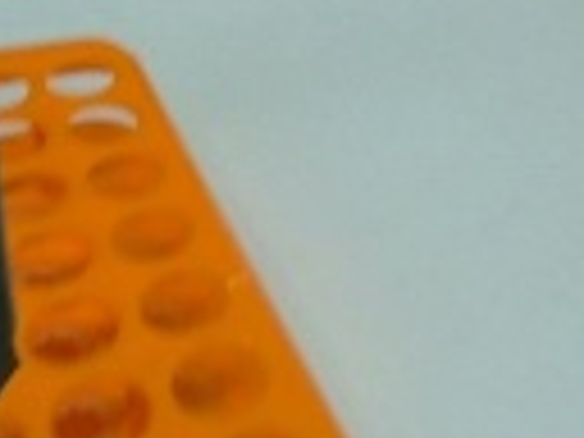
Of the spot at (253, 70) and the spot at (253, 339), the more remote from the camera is the spot at (253, 70).
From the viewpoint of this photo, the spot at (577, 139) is 34.9 centimeters away.
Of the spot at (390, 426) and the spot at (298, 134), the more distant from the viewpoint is the spot at (298, 134).
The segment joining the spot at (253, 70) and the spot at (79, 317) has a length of 17.9 centimeters.
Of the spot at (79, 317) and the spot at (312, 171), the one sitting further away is the spot at (312, 171).
